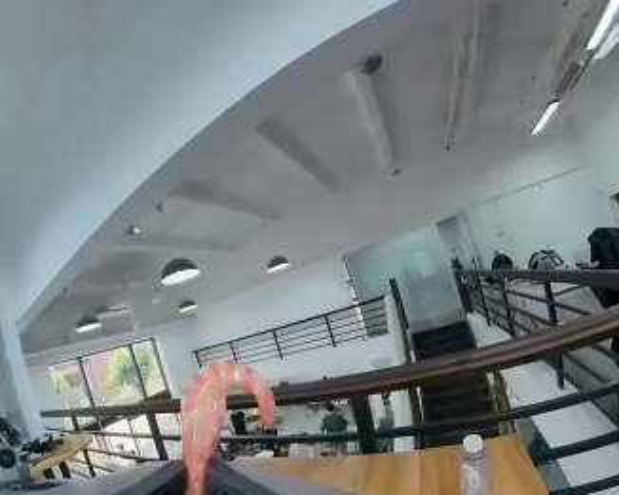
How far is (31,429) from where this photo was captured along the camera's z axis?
1454 millimetres

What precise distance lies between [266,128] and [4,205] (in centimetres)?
313.7

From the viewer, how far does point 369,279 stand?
659.4cm

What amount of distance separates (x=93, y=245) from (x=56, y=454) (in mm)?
1465

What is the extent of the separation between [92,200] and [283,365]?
19.052ft

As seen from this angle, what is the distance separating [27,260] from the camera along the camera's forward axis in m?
1.80

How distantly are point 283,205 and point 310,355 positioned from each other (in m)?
3.20

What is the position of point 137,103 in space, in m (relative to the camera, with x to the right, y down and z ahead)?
(-0.805, -0.803, 1.300)

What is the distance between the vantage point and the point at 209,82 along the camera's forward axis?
1.11 m

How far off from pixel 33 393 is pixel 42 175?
2.15 meters

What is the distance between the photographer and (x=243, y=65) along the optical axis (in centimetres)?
105.2

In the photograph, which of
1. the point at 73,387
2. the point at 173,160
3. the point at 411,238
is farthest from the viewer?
the point at 411,238

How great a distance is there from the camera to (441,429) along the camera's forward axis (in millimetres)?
817

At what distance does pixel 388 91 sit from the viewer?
3625 millimetres

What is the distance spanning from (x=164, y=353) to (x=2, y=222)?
539.2 centimetres

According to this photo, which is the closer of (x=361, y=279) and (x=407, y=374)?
(x=407, y=374)

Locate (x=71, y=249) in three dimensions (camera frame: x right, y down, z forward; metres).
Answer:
(-1.471, -0.075, 1.425)

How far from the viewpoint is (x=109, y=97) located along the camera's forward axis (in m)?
1.42

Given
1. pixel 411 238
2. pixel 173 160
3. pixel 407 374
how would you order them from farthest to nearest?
1. pixel 411 238
2. pixel 173 160
3. pixel 407 374

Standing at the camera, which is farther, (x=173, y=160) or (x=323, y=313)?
(x=323, y=313)

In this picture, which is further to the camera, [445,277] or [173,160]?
[445,277]

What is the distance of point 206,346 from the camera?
23.365ft

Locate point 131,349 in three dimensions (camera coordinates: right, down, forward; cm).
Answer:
(-425.4, 240.4, 574.5)
